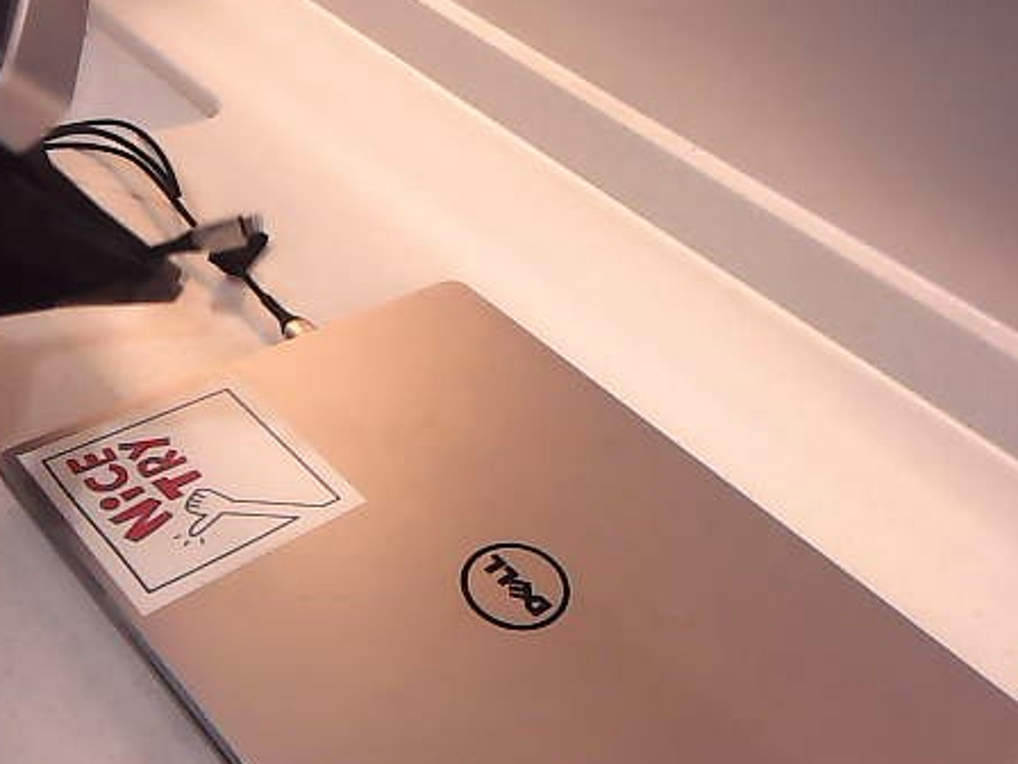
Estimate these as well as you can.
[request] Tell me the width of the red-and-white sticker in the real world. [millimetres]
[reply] approx. 88 millimeters
